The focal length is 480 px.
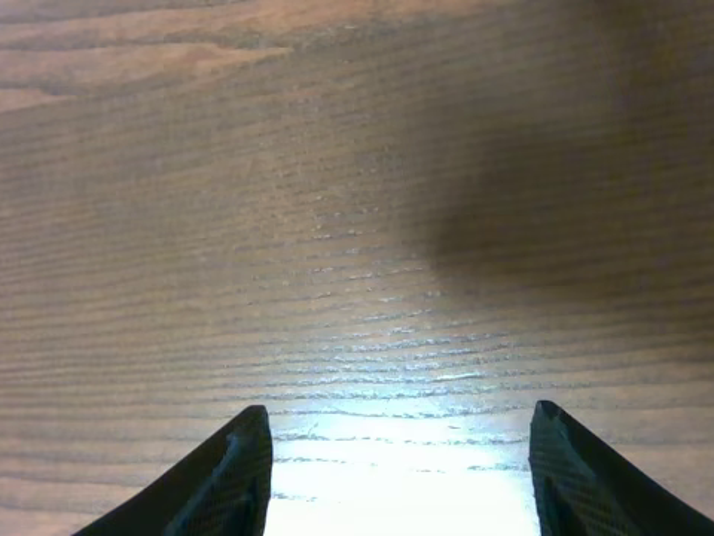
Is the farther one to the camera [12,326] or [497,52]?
[12,326]

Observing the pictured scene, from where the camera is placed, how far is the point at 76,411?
21.2 centimetres

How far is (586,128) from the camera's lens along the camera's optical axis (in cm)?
16.4

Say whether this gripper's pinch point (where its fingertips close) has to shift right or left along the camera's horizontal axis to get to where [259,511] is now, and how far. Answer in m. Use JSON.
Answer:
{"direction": "left", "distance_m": 0.025}

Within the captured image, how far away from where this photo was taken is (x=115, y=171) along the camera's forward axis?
0.693ft

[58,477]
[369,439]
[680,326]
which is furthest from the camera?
[58,477]

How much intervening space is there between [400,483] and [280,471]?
4.7 cm

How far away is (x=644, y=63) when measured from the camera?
0.16m

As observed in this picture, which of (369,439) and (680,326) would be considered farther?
(369,439)

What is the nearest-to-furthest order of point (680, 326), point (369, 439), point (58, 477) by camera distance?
point (680, 326) → point (369, 439) → point (58, 477)

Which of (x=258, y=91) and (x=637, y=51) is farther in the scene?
(x=258, y=91)

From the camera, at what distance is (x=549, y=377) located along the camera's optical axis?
165mm

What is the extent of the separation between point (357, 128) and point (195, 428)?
0.13 meters

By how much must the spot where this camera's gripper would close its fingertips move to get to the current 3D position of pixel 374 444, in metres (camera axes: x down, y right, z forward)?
(0.031, -0.001, 0.085)

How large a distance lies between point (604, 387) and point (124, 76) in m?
0.23

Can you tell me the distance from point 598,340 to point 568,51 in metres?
0.10

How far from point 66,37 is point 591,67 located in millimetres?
219

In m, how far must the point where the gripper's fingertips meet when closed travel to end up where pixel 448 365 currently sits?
0.08

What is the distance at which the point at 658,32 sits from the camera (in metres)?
0.16

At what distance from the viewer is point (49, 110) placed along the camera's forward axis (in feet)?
0.72

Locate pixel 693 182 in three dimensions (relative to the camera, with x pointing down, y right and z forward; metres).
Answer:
(-0.029, 0.115, 0.155)

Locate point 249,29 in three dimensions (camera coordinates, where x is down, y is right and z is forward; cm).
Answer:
(-9.7, -4.3, 19.8)

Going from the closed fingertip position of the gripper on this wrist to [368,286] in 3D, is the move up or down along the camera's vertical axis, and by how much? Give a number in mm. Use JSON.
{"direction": "up", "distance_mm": 27}

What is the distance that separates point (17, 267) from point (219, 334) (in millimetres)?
100

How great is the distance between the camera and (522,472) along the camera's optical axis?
0.17 m

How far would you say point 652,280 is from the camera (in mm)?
157

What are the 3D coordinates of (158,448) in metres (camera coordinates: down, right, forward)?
(0.073, -0.080, 0.202)
